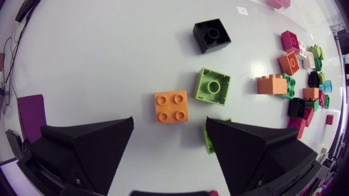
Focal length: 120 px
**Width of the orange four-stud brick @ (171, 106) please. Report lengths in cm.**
Somewhere near 3.1cm.

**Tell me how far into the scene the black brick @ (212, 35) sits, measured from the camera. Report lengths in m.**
The camera is 0.124m from the black brick @ (212, 35).

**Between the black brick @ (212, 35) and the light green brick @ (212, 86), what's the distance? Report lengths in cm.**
I get 5.8cm.

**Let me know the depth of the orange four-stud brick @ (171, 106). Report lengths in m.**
That's 0.117m.

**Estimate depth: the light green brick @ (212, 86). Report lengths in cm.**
Maybe 12.2cm.

